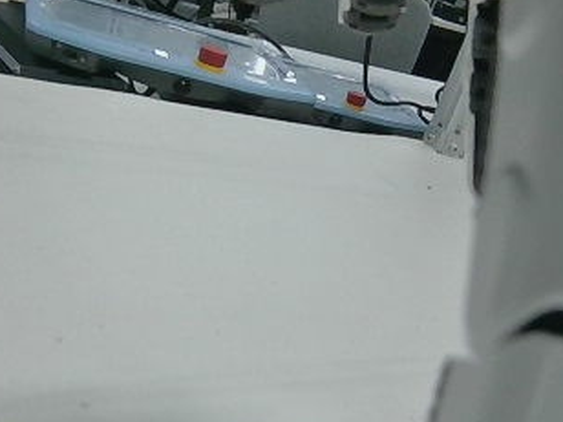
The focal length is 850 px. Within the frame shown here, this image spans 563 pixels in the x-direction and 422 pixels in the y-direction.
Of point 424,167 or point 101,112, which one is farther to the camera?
point 424,167

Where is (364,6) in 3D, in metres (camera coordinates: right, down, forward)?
(0.018, -0.045, 0.183)

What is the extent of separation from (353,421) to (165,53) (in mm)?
518

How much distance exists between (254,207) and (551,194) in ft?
1.711

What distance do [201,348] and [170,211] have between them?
15.1 cm

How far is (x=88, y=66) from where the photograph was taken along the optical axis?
2.594ft

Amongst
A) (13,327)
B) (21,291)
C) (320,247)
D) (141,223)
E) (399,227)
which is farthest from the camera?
(399,227)

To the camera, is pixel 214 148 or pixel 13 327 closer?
pixel 13 327

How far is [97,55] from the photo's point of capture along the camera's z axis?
0.783 metres

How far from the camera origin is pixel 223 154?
675mm

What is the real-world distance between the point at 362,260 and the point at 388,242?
0.181ft

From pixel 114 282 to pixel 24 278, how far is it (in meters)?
0.046

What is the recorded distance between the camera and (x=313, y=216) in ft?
2.029

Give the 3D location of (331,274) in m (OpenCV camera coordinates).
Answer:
(0.032, 0.041, 0.539)

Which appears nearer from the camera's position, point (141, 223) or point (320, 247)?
point (141, 223)

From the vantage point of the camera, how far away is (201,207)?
56.5 centimetres

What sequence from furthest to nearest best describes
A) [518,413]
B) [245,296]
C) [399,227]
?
1. [399,227]
2. [245,296]
3. [518,413]

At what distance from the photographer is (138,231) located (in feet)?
1.652

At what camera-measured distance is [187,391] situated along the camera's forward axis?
379 mm

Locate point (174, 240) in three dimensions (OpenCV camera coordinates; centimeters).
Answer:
(-6.4, 1.7, 50.9)

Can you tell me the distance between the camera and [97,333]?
395mm

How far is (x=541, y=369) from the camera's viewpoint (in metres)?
0.074

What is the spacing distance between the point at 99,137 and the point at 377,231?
0.217 meters
